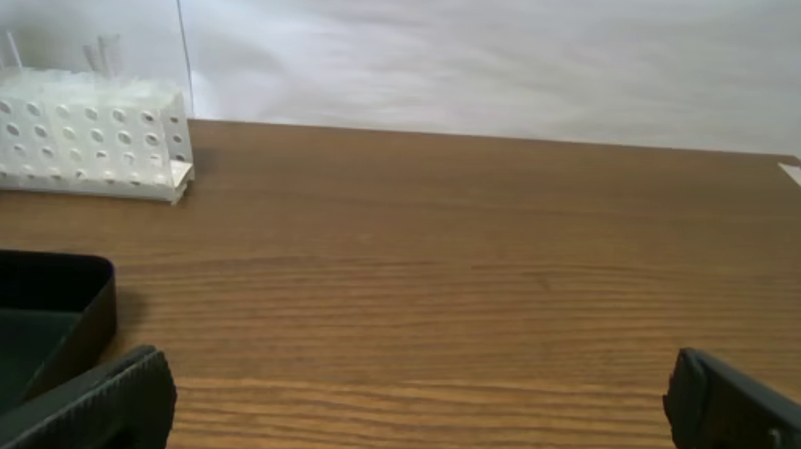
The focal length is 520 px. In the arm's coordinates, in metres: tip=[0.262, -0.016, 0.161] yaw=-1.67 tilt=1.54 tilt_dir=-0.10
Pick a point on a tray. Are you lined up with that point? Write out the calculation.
Tray: at (5, 317)
Where the gripper would land if it went straight down: below the image
Offset right in the image: about -0.256 m
Offset up in the image: about 0.178 m
Image right, in the arm's axes = (cos(yaw), sin(yaw)) = (cos(-1.67), sin(-1.67)) = (-0.099, -0.995)
Image up, in the arm's axes = (-sin(yaw), cos(yaw)) = (0.995, -0.099)
Move = offset right * image right + offset up * image up = -0.256 * (-0.099, -0.995) + 0.178 * (0.995, -0.099) = (0.202, 0.237) m
New position = tip + move = (0.262, -0.016) + (0.202, 0.237) = (0.464, 0.221) m
Length of the move = sqrt(0.202^2 + 0.237^2) = 0.311 m
Lined up (within 0.02 m)? 0.311 >= 0.02, so no
